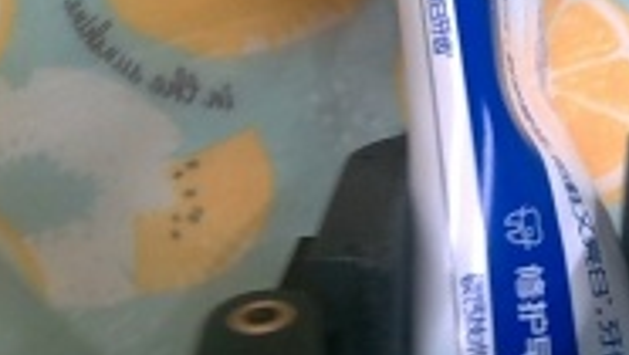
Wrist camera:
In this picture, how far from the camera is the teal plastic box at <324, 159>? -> Teal plastic box not found.
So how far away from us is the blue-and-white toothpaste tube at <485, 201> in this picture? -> 7.7 centimeters.
